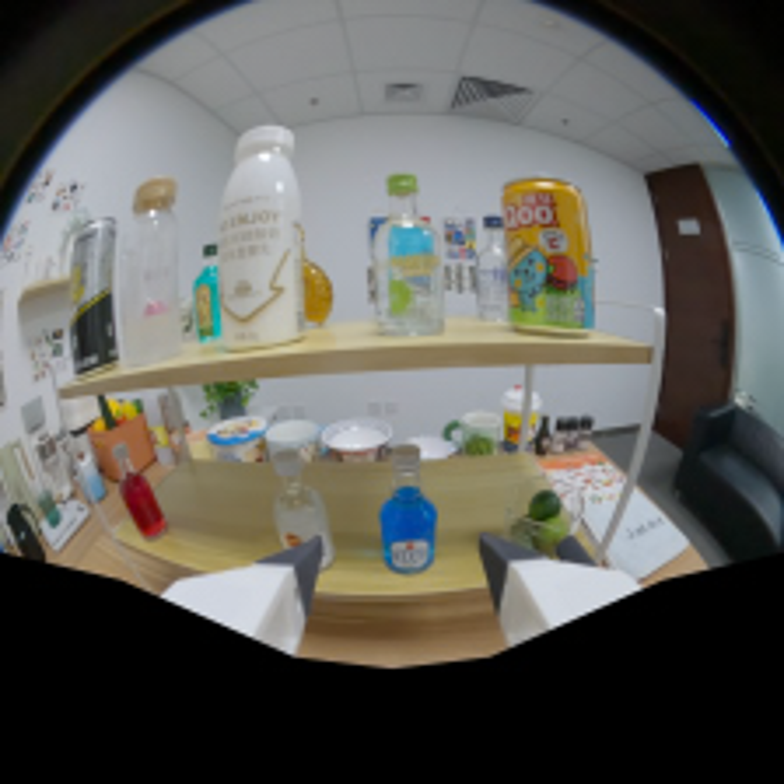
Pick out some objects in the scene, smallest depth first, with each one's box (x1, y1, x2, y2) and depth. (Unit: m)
1. white plastic bottle: [217, 126, 301, 350]; 0.130 m
2. yellow beverage can: [500, 178, 595, 332]; 0.137 m
3. clear bottle with green cap: [374, 175, 444, 336]; 0.146 m
4. green lime: [388, 280, 413, 315]; 0.151 m
5. green lime: [532, 514, 570, 556]; 0.170 m
6. clear glass bottle: [273, 448, 336, 570]; 0.186 m
7. blue liquid bottle: [378, 444, 438, 574]; 0.189 m
8. green lime: [528, 490, 560, 522]; 0.198 m
9. clear glass bottle: [476, 217, 508, 322]; 0.235 m
10. teal liquid bottle: [192, 245, 220, 343]; 0.243 m

